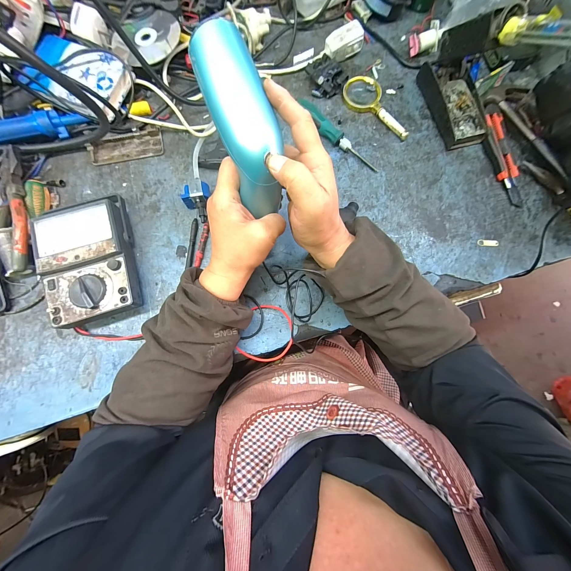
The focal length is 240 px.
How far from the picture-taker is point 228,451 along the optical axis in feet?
0.74

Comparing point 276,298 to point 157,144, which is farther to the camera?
point 157,144

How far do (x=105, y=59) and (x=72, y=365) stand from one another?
1.568 feet

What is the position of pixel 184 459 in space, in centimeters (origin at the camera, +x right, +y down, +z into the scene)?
(-9.4, 16.2, 22.4)

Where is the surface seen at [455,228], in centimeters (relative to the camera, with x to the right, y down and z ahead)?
(28.6, -9.6, 40.7)

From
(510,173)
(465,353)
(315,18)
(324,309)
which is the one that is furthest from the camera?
(315,18)

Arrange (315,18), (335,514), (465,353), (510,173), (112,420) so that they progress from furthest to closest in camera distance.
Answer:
(315,18), (510,173), (465,353), (112,420), (335,514)

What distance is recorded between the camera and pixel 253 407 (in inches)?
11.24

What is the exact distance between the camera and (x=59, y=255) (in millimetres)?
333

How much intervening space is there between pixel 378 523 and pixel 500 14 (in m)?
0.60

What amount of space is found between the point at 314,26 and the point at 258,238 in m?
0.52

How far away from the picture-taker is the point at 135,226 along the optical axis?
39.6 centimetres

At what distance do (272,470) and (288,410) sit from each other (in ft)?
0.28

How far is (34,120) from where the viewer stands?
37.6cm

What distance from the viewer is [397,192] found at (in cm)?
41.5

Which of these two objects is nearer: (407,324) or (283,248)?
(407,324)

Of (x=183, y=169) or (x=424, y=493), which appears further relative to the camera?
(x=183, y=169)

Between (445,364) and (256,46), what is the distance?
624 millimetres

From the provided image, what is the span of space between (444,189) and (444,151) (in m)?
0.08

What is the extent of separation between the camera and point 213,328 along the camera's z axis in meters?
0.29

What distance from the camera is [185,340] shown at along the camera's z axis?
273mm

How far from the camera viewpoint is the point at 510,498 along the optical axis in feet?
0.57

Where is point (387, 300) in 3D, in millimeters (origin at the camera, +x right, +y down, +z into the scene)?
(123, 19, 292)
